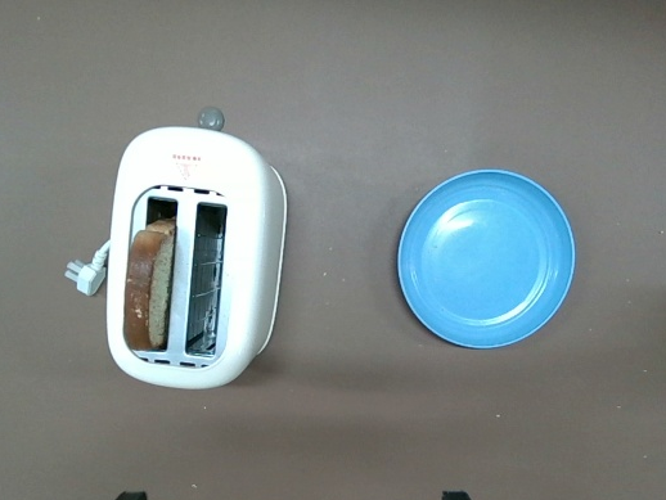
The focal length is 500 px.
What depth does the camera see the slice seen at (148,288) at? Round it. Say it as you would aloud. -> Thirty-seven centimetres.
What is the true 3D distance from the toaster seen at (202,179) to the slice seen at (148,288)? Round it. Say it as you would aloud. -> Ten centimetres.
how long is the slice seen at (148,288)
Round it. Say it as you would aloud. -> Ten centimetres.
